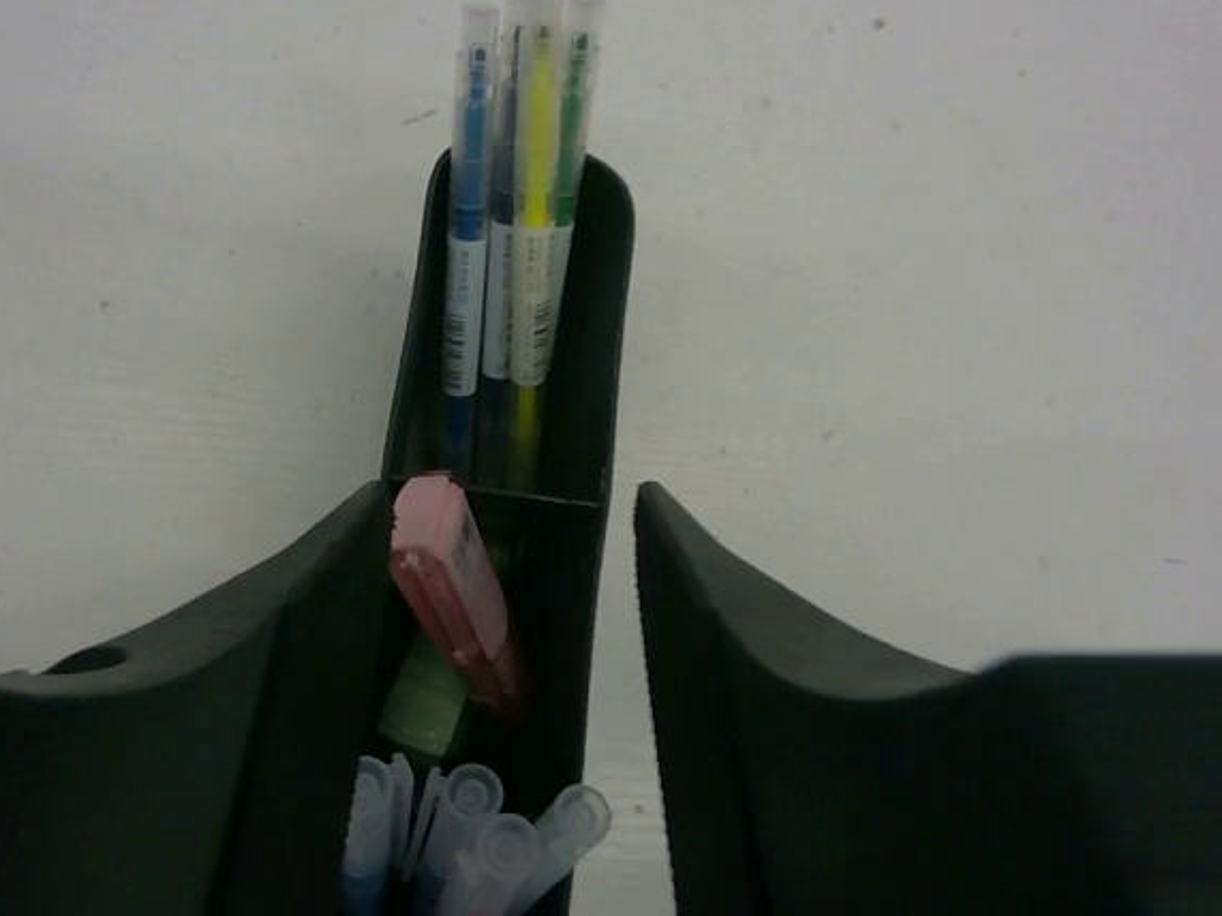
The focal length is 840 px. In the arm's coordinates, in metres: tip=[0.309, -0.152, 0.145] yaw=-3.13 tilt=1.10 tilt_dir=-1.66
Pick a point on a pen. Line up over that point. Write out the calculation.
Pen: at (482, 82)
Where the gripper would land: (479, 560)
Gap right in the image ≈ -0.005 m
Gap up in the image ≈ 0.102 m
Image right, in the arm's axes = (cos(yaw), sin(yaw)) = (cos(-3.13), sin(-3.13)) = (-1.000, -0.012)
Image up, in the arm's axes = (-sin(yaw), cos(yaw)) = (0.012, -1.000)
Move = gap right × image right + gap up × image up = -0.005 × (-1.000, -0.012) + 0.102 × (0.012, -1.000) = (0.006, -0.102) m
Target = tip + move = (0.309, -0.152) + (0.006, -0.102) = (0.315, -0.254) m
Distance to move = √(0.006² + (-0.102)²) = 0.102 m
Lined up already (within 0.02 m)? 0.102 ≥ 0.02, so no
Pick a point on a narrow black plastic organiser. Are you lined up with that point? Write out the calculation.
Narrow black plastic organiser: at (544, 531)
Where the gripper would land: (479, 560)
Gap right in the image ≈ 0.017 m
Gap up in the image ≈ 0.008 m
Image right, in the arm's axes = (cos(yaw), sin(yaw)) = (cos(-3.13), sin(-3.13)) = (-1.000, -0.012)
Image up, in the arm's axes = (-sin(yaw), cos(yaw)) = (0.012, -1.000)
Move = gap right × image right + gap up × image up = 0.017 × (-1.000, -0.012) + 0.008 × (0.012, -1.000) = (-0.017, -0.008) m
Target = tip + move = (0.309, -0.152) + (-0.017, -0.008) = (0.292, -0.160) m
Distance to move = √((-0.017)² + (-0.008)²) = 0.019 m
Lined up (within 0.02 m)? 0.019 < 0.02, so yes
